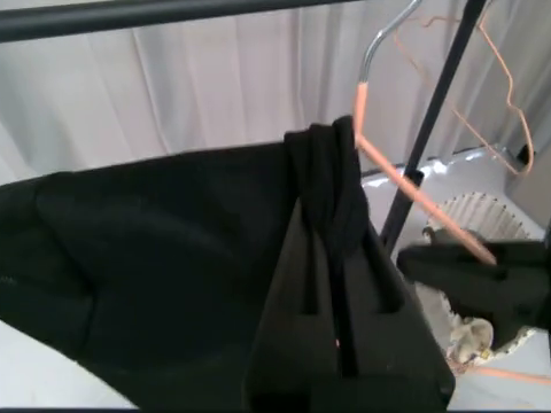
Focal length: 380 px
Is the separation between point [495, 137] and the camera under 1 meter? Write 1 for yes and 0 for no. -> 0
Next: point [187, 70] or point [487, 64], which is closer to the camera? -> Point [187, 70].
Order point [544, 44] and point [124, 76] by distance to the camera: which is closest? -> Point [124, 76].
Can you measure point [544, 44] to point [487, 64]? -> 0.36 meters.
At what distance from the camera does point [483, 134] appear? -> 1.90 meters.
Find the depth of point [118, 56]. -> 1.06 meters.
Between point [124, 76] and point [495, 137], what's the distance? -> 1.83 meters.
